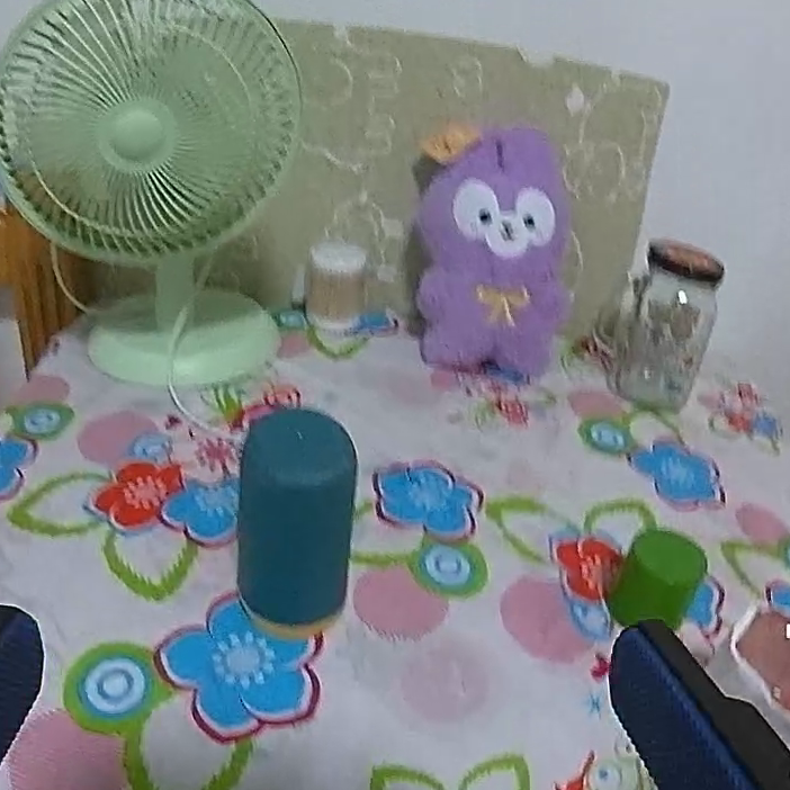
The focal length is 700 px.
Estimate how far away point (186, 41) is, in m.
0.385
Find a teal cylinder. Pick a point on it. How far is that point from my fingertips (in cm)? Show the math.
Where the fingertips would meet: pixel (320, 597), depth ≈ 13.1 cm
Teal cylinder: pixel (298, 466), depth ≈ 30.4 cm
Forward = object depth − fingertip depth = 30.4 − 13.1 = 17.3 cm
Right of the fingertips ≈ -1.0 cm
Down from the fingertips ≈ -1.3 cm
Distance = √(forward² + right² + down²) = √(17.3² + (-1.0)² + (-1.3)²) = 17.4 cm
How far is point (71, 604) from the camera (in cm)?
35.3
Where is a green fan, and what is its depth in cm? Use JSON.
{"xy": [142, 96], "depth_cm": 39.0}
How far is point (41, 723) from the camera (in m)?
0.288
